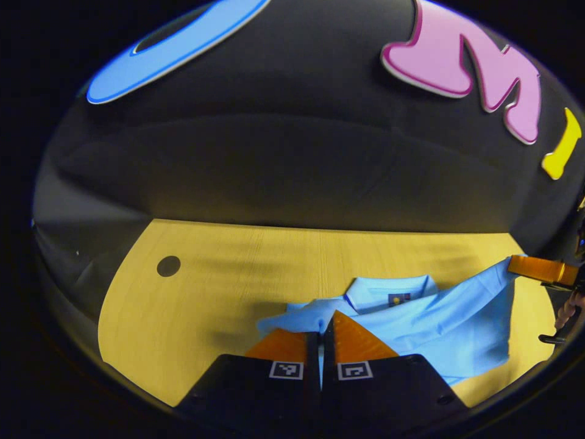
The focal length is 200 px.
**how far apart the spot at pixel (192, 104) and the table @ (201, 292)
Round it.**
about 30cm

**Distance of the table @ (201, 292) from the lens? Round it.**
about 28cm

**The spot at pixel (387, 359): less than 2.8cm from camera? (Y/N)**
N

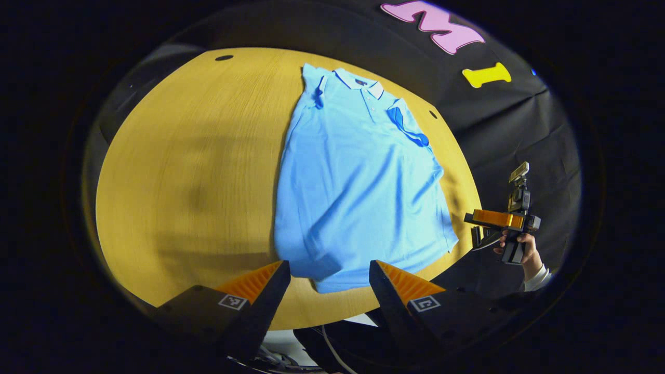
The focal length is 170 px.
**how far apart the spot at pixel (295, 269) and the shirt @ (358, 182)
Round it.**
about 15cm

**Distance of the worktop @ (197, 171) from the lens? Round it.**
about 15cm

**The shirt @ (358, 182): less than 50cm from camera? (Y/N)**
Y

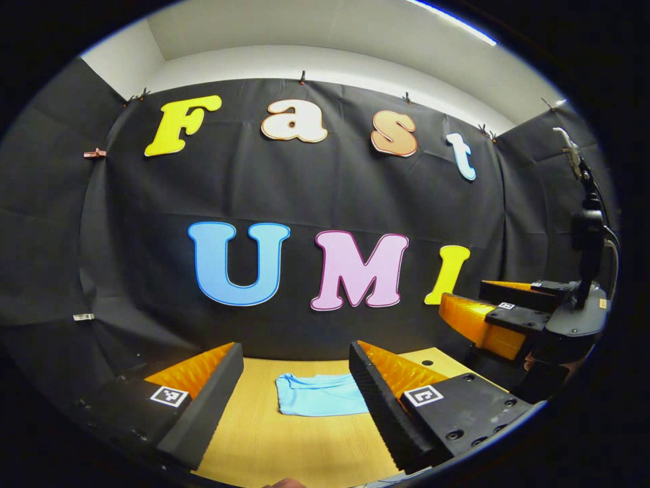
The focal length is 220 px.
**how far apart the spot at pixel (193, 297) and the spot at pixel (362, 135)
Round it.**
about 92cm

**Distance of the light blue shirt @ (316, 394) from the lens? Round it.**
about 55cm

**The spot at pixel (362, 135): less than 30cm from camera? (Y/N)**
N

